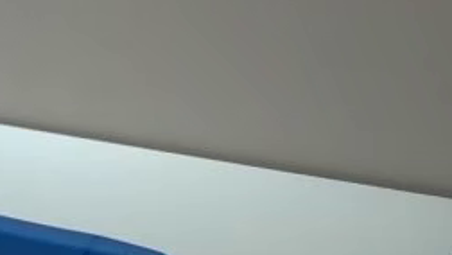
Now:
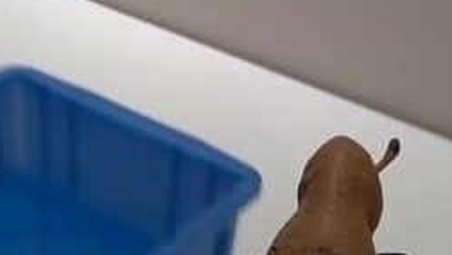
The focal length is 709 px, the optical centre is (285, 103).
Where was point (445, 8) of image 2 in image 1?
[311, 64]
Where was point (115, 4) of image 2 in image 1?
[2, 121]
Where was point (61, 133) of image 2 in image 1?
out of view
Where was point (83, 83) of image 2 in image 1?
out of view
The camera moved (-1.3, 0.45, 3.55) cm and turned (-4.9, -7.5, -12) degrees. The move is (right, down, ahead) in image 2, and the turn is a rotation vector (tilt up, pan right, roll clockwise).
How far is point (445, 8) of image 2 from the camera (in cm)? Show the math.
Match in image 1: (311, 64)
Lens distortion: small
With the camera's turn undone = (311, 64) rotated by (4.9, 7.5, 12) degrees = (419, 18)
Shift in x = 419 − 445 = -26 px
Pixels from centre = 419 − 285 = 134 px
Depth = (focal length × move right − pixels from centre × move ahead) / shift = (709 × (-1.3) − 134 × 3.55) / (-26) = (-921.7 − 475.7) / (-26) = -1397.4 / (-26) = 53.7 cm
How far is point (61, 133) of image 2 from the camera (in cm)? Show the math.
Match in image 1: out of view, so can't triangulate
Depth ≈ 41.3 cm
